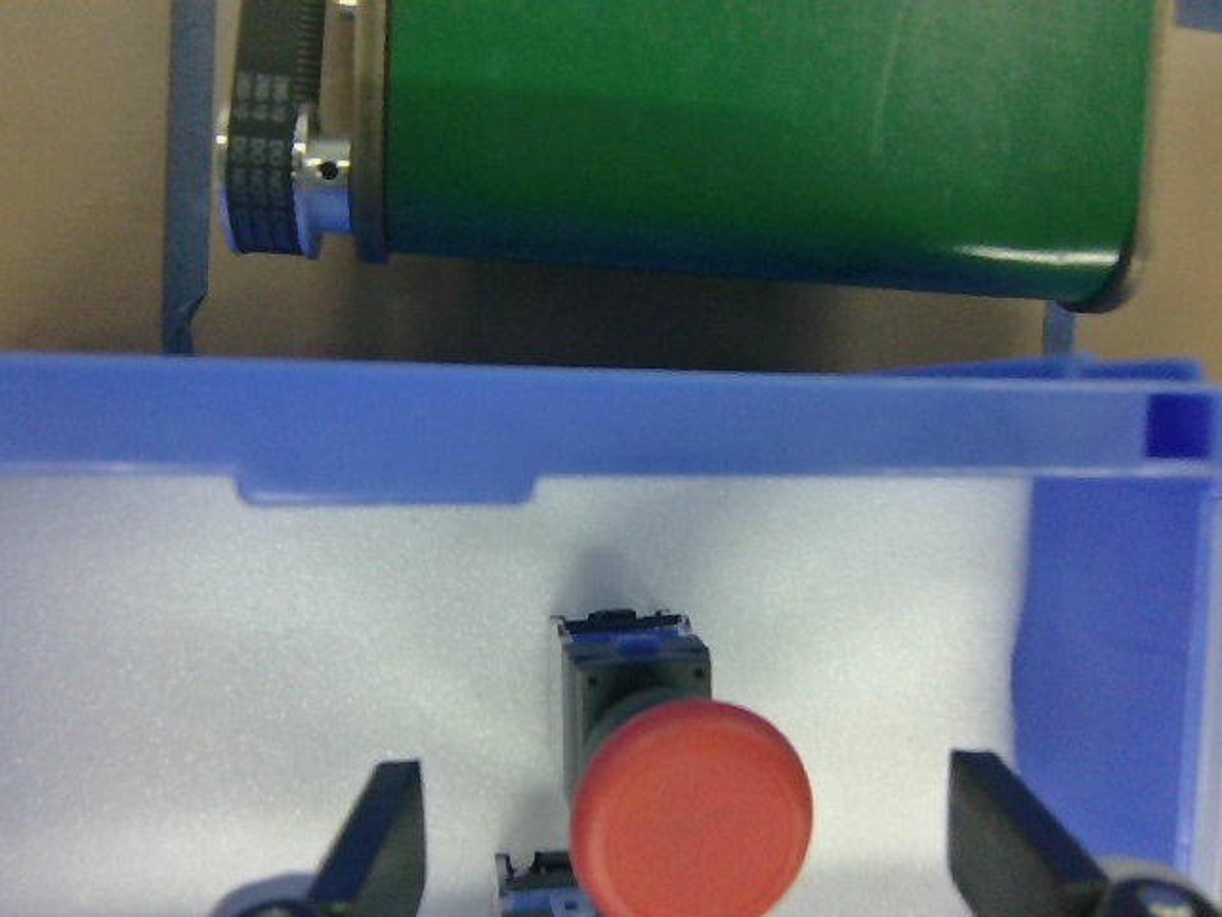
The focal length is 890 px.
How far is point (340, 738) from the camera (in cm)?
21.8
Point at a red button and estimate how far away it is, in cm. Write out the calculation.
Location: (694, 810)
Endpoints: (573, 808), (812, 808)
Apparent span = 812 - 573 = 239 px
True span ≈ 4.6 cm
Distance from the camera = focal length * true span / apparent span = 890 * 4.6 / 239 = 17.1 cm
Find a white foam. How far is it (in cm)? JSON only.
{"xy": [214, 660], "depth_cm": 21.2}
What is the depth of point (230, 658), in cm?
21.3
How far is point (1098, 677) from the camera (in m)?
0.22
